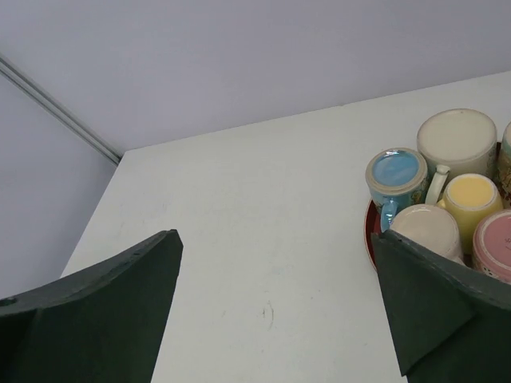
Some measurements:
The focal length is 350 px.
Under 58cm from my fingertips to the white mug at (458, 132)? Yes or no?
yes

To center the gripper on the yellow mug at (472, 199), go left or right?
From what I can see, right.

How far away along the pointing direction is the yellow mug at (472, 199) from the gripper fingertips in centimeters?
The yellow mug at (472, 199) is 18.2cm ahead.

